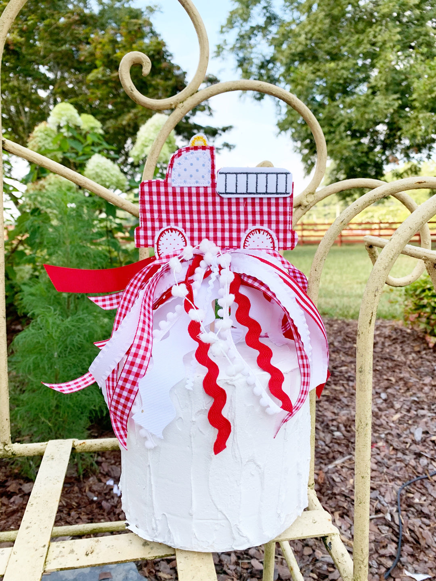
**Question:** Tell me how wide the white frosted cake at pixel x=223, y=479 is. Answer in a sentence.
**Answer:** For the white frosted cake at pixel x=223, y=479, the width is 15.5 centimeters.

